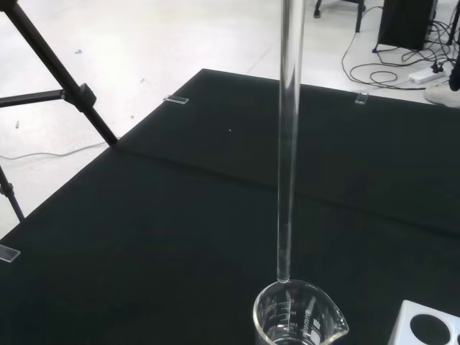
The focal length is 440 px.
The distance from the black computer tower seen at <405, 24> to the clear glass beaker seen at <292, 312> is 288.2 cm.
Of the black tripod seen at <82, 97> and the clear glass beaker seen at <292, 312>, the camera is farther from the black tripod.
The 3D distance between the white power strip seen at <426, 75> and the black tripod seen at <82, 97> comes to 239.7 cm.
